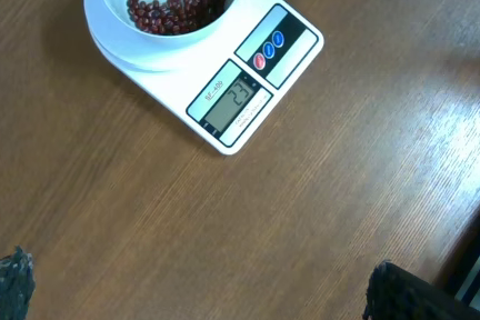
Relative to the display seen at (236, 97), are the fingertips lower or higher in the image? Lower.
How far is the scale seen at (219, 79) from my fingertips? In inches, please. 10.5 in.
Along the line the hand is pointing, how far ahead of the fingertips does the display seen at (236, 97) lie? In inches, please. 10.2 in.
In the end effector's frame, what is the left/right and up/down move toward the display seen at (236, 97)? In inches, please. Right: 1.1 in; down: 1.3 in.
